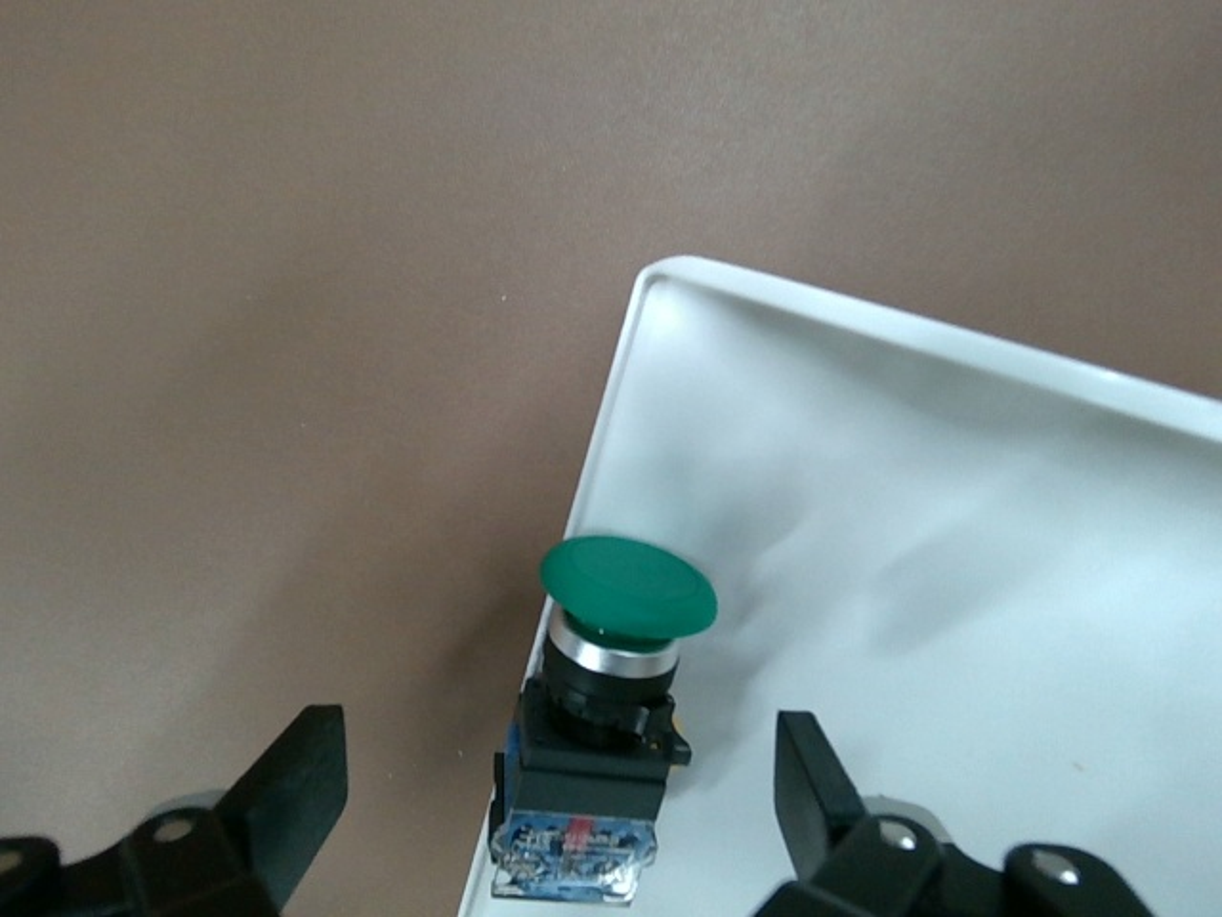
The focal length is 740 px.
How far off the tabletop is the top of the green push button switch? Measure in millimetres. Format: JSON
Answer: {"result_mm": 71}
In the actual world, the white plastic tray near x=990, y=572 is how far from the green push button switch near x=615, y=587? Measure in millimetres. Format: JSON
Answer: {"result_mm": 127}
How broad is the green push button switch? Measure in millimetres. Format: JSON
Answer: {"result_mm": 45}
